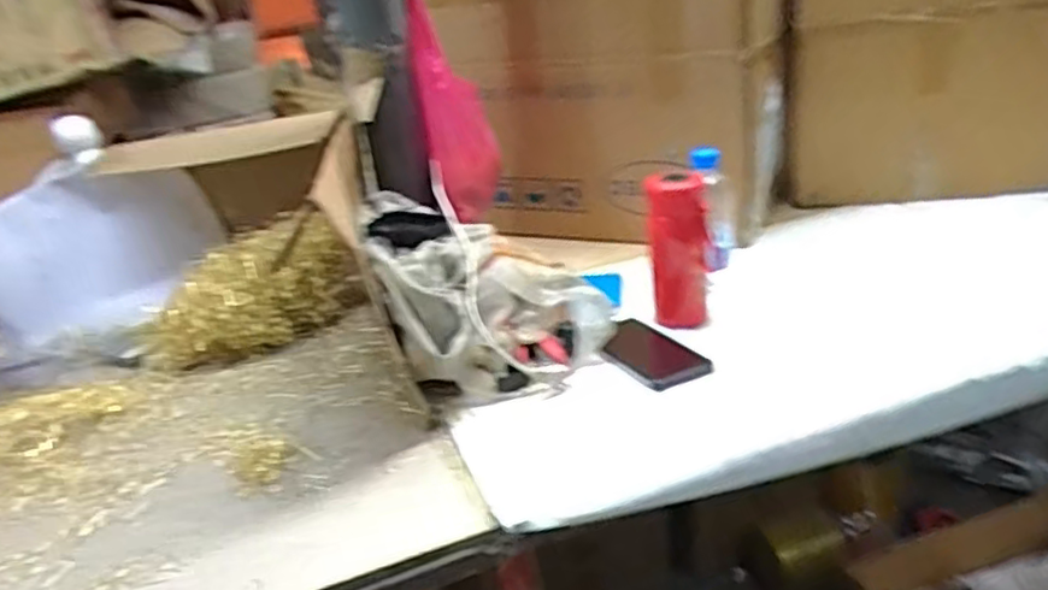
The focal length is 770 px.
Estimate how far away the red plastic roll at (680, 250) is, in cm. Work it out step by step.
Opposite edges: (672, 172), (686, 329)
True size ≈ 18.2 cm
Apparent size = √((686 − 672)² + (329 − 172)²) = 158 px
Distance from the camera = focal length × true size ÷ apparent size = 770 × 18.2 ÷ 158 = 88.7 cm
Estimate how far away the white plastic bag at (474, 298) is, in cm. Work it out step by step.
Opposite edges: (370, 194), (591, 363)
True size ≈ 32.2 cm
Apparent size = √((591 − 370)² + (363 − 194)²) = 278 px
Distance from the camera = focal length × true size ÷ apparent size = 770 × 32.2 ÷ 278 = 89.2 cm
